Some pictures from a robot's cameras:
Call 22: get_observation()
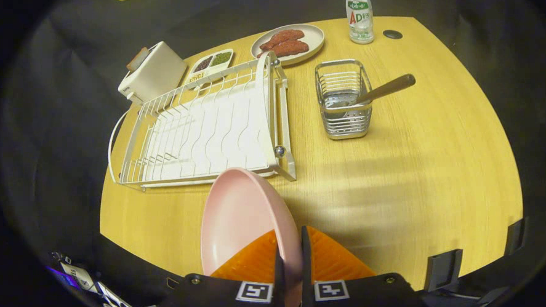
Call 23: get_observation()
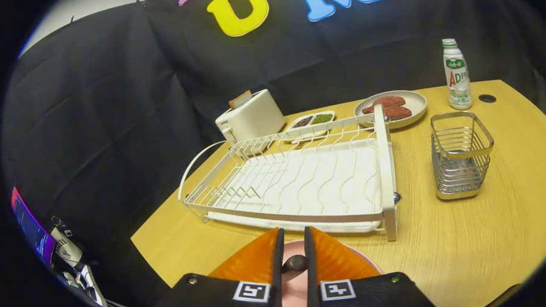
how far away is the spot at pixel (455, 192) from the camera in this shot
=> 16.2 cm.
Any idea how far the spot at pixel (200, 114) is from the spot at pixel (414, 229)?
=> 112.9 cm.
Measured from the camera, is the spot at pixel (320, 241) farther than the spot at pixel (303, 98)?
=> Nope.
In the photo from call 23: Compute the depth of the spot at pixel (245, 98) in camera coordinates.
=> 65.1 cm.
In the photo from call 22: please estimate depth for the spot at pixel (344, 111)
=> 23.6 cm.
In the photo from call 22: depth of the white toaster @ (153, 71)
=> 46.9 cm.
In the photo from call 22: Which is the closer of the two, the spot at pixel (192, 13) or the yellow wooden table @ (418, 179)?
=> The yellow wooden table @ (418, 179).
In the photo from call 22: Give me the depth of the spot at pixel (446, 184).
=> 20.5 cm.
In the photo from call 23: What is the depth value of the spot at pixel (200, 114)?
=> 108.0 cm.
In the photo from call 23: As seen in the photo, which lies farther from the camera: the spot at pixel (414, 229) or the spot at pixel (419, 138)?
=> The spot at pixel (419, 138).
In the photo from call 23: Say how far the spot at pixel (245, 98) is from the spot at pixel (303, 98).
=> 24.1 cm.
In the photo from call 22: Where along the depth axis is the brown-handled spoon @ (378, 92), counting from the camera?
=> 18.5 cm.
